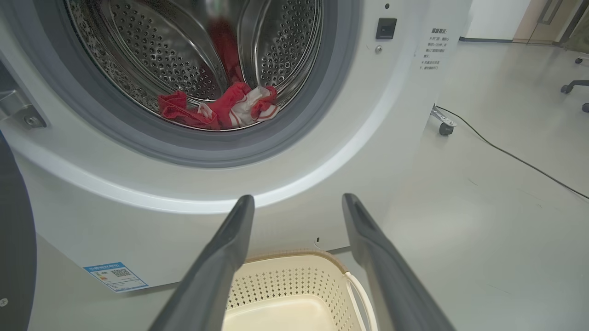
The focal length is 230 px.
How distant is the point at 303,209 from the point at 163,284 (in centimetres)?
31.2

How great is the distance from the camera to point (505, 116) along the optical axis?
107.4 cm

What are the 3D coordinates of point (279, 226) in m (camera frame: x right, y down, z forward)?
(-0.025, 0.107, 0.386)

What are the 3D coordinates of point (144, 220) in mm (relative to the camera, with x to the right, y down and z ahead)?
(-209, 79, 312)

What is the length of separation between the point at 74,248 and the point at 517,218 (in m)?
0.978

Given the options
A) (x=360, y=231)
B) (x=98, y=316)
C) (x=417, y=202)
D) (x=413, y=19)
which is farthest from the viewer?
(x=417, y=202)

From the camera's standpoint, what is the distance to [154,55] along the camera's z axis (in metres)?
0.487

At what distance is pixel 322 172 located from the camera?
333 millimetres

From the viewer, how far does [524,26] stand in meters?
2.339

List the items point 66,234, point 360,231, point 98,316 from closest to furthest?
point 360,231 → point 66,234 → point 98,316

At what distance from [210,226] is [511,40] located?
3.702 metres

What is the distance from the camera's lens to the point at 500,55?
2095 mm

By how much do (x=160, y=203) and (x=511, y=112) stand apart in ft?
5.128

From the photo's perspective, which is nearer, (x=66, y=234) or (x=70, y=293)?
(x=66, y=234)

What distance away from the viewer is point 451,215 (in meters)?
0.604

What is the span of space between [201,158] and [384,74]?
0.250m

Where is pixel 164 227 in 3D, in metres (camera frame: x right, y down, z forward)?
(-0.189, 0.093, 0.329)

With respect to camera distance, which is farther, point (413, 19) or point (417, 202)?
point (417, 202)

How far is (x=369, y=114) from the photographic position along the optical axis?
29.6 centimetres

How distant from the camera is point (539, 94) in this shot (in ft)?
4.397

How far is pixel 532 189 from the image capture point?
0.687m

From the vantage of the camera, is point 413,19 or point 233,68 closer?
point 413,19

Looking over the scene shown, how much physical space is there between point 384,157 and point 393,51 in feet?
0.481
